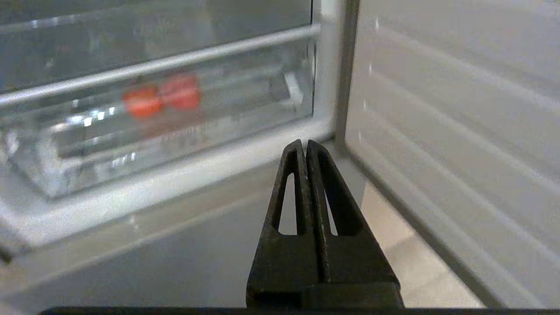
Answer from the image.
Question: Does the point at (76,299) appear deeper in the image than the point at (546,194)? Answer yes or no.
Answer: yes

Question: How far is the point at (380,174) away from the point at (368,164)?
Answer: 3.0 centimetres

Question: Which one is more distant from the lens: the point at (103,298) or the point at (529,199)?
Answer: the point at (103,298)

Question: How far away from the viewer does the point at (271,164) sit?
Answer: 54.5 centimetres

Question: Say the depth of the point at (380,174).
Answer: 44.2 centimetres

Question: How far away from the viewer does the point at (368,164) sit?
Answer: 46.6 centimetres

